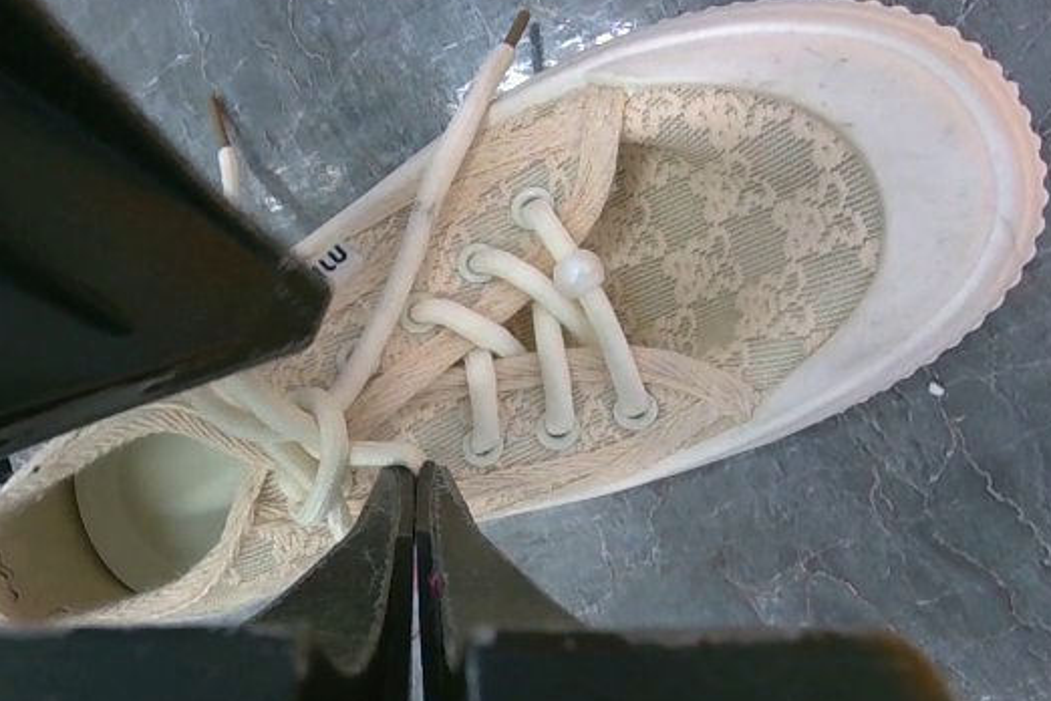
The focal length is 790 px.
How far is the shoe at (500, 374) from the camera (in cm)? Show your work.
Real size ≈ 8.2 cm
Opposite edges: (427, 147), (543, 507)
Size in the image = √((543 − 427)² + (507 − 147)²) = 378 px
Depth = focal length × real size ÷ size in the image = 790 × 8.2 ÷ 378 = 17.1 cm
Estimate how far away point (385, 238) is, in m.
0.167
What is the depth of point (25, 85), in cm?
9.1
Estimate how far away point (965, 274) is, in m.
0.138
